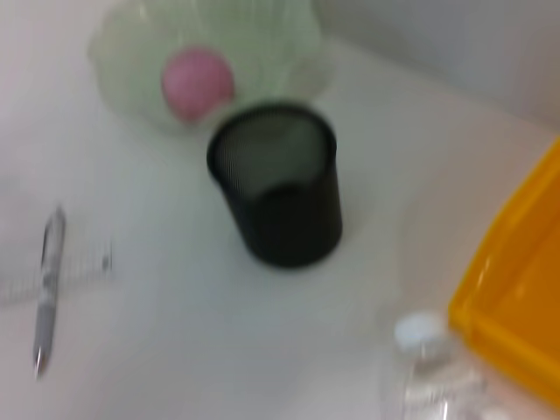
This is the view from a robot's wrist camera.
**Question:** camera to the spot at pixel x=409, y=350 distance pls
**Answer:** approx. 33.5 centimeters

**Question:** Judge whether the spot at pixel x=177, y=101 lies more than 30 centimeters away from the camera. Answer yes or no.
**Answer:** yes

**Question:** What depth does the camera see the spot at pixel x=128, y=284 at?
**Answer:** approx. 40.5 centimeters

**Question:** How far does the camera sit from the spot at pixel x=183, y=100?
**Answer:** approx. 45.0 centimeters

**Question:** Measure the spot at pixel x=128, y=284 to the spot at pixel x=188, y=62, straight line.
**Answer:** approx. 18.9 centimeters

**Question:** Give the depth of the spot at pixel x=293, y=382 relative to the camera.
**Answer:** approx. 34.7 centimeters

